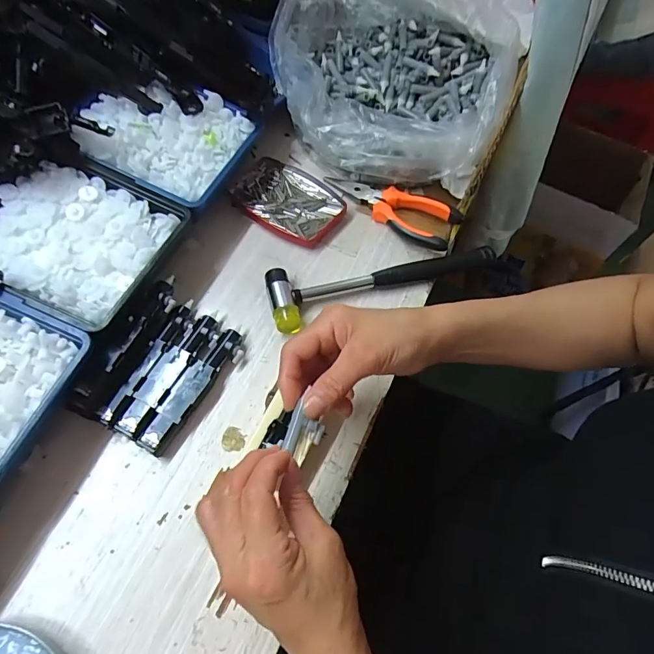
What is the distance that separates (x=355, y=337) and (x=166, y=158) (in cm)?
29.8

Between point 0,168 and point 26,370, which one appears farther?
point 0,168

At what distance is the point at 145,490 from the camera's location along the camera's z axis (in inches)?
13.19

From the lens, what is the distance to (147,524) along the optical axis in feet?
1.063

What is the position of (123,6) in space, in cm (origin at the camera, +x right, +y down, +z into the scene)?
(-20.0, -31.6, 42.1)

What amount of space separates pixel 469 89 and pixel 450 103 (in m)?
0.031

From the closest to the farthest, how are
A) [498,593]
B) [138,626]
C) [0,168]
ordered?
1. [138,626]
2. [498,593]
3. [0,168]

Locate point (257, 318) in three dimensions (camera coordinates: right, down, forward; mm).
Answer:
(-66, -8, 408)

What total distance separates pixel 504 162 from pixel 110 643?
559 mm

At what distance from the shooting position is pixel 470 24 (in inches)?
18.42

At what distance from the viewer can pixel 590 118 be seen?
3.338 feet

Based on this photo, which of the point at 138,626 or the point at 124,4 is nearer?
the point at 138,626

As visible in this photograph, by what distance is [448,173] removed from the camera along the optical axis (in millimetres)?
441

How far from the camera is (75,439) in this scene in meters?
0.350

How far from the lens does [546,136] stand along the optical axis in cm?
46.5

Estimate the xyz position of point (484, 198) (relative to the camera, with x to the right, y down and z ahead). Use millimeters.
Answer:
(197, -160, 534)

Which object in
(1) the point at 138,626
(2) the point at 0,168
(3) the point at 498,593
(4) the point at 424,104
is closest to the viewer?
(1) the point at 138,626

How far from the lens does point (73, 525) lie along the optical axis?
1.057 feet

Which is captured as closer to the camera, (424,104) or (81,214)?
(81,214)

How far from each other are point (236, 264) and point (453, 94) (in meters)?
0.318

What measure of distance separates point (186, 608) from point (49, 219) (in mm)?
335

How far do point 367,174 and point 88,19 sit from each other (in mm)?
310

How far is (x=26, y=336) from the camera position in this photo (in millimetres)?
327
